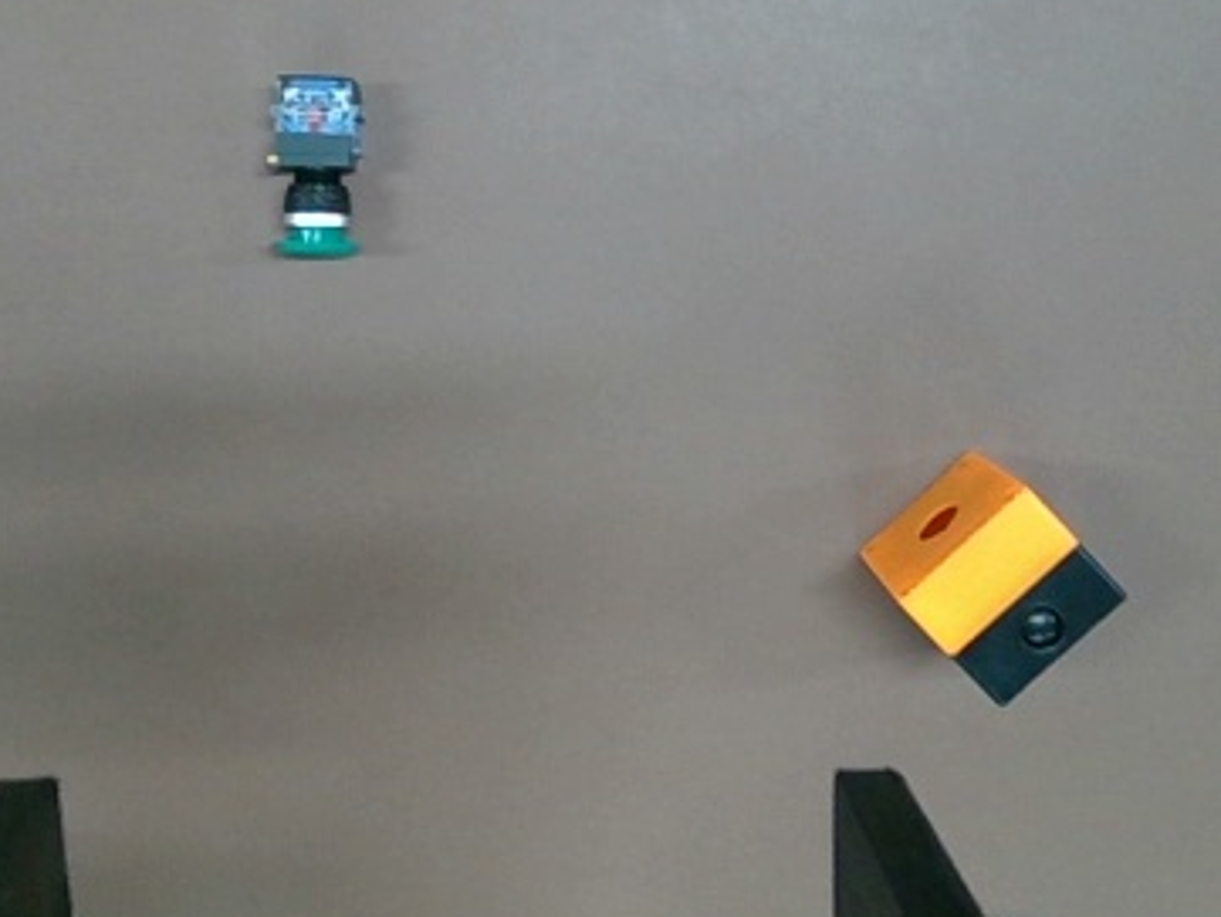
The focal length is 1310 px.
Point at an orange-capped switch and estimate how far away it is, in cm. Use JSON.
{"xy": [975, 560], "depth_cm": 54.1}
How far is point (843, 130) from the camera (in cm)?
59.0
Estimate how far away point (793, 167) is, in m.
0.592
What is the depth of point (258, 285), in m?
0.602
